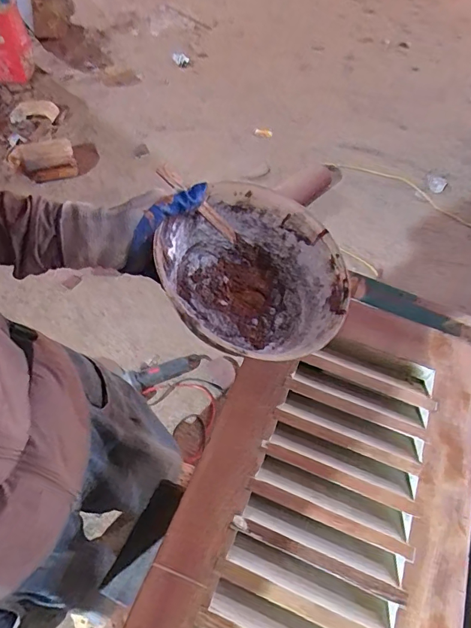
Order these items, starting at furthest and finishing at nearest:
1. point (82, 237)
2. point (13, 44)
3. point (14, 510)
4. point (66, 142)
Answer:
point (13, 44)
point (66, 142)
point (82, 237)
point (14, 510)

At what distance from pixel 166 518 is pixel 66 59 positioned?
2.658 m

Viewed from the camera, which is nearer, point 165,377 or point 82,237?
point 82,237

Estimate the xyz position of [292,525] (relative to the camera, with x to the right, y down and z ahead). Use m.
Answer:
(0.057, 0.214, 0.426)

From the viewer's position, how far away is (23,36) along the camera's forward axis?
2246mm

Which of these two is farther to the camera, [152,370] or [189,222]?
[152,370]

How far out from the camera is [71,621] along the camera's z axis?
3.328ft

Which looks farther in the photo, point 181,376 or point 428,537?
point 181,376

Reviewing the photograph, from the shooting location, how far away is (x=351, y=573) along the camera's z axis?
1.318 ft

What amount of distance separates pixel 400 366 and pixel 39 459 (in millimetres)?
426

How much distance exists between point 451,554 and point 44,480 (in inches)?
15.49

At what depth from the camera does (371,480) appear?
45.4cm

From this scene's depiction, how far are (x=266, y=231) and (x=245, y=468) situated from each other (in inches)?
10.89

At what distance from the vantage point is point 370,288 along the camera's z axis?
64.7 cm

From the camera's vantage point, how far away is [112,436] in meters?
0.534

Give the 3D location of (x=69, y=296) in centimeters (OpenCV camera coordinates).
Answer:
(-63.0, -6.7, 159.5)

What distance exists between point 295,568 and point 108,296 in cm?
133.9

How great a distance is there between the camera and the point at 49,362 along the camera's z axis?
0.441 meters

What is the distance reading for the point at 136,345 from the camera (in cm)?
148.9

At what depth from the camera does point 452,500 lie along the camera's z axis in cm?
44.3

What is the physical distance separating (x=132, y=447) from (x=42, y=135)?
1.977 m

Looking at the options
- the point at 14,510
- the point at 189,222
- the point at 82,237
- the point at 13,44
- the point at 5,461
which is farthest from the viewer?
the point at 13,44

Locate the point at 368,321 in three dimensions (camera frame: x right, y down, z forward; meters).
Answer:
(0.175, 0.010, 0.556)
